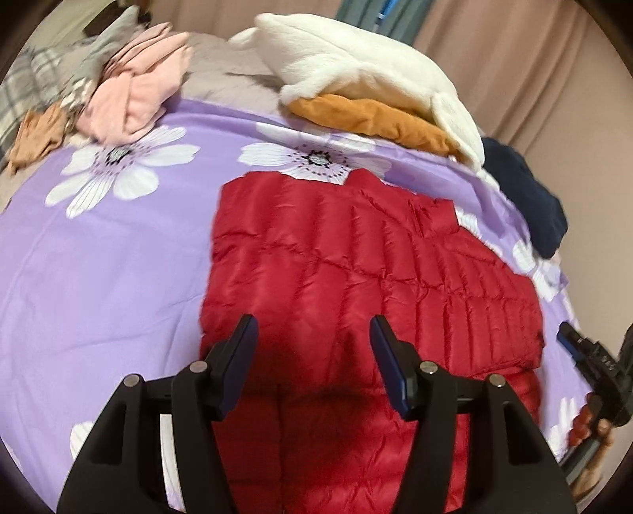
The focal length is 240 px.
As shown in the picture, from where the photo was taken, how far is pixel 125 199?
0.718ft

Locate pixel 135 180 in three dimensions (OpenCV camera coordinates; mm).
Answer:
(-233, -103, 239)

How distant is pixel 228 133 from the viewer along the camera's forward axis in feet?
1.150

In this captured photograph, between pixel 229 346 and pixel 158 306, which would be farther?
pixel 158 306

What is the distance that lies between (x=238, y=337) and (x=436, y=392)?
7.9 cm

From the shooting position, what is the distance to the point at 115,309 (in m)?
0.154

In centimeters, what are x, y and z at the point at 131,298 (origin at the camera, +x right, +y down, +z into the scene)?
(-16.0, 3.3, 16.5)

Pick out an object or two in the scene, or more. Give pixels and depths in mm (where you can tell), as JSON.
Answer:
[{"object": "orange garment", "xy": [367, 118], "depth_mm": 331}, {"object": "white fleece", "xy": [364, 71], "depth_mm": 296}, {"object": "navy garment", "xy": [522, 197], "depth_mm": 398}, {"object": "purple flowered bedspread", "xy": [99, 253]}]

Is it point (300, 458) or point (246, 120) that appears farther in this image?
point (246, 120)

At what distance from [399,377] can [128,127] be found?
46.2cm

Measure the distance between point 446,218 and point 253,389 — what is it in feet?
1.050

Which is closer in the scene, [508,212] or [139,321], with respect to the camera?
[139,321]

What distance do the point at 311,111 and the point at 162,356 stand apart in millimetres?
353

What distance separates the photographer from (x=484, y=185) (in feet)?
1.249

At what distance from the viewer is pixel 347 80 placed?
0.300m

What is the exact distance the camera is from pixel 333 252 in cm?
18.1

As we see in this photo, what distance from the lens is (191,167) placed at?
0.280 metres

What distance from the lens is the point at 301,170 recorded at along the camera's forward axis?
338 millimetres
